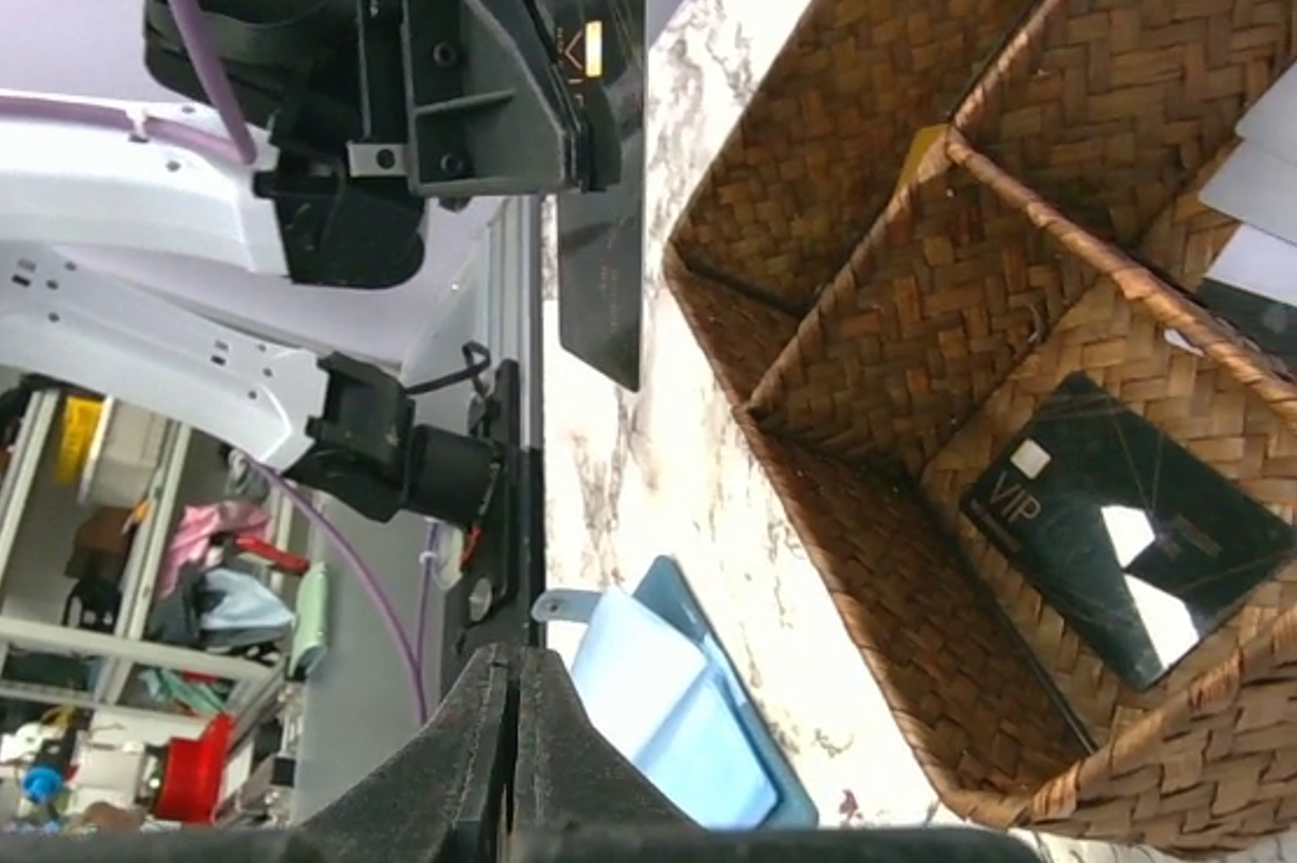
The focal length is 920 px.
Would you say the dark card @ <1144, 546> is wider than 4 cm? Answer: Yes.
